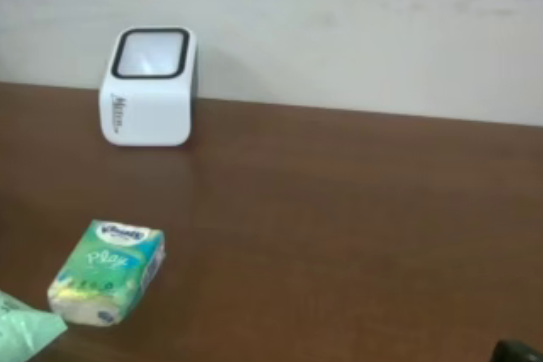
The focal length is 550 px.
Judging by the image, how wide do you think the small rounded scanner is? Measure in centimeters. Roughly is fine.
9 centimetres

